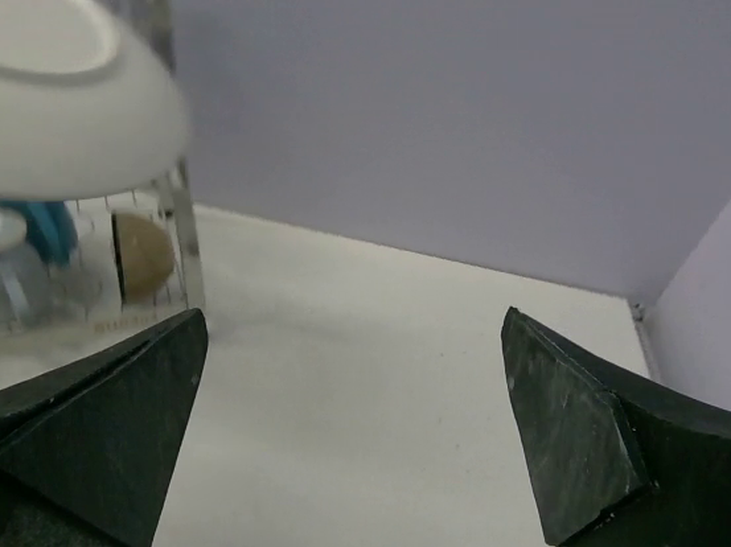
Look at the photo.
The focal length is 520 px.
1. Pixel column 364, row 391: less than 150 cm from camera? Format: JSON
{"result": true}
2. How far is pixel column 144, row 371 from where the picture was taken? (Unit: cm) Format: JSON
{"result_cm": 11}
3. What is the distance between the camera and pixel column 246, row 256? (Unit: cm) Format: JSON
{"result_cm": 76}
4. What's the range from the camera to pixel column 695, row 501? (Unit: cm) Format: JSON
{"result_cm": 6}
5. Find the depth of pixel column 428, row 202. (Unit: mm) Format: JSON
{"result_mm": 778}
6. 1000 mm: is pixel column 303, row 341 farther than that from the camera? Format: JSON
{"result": false}
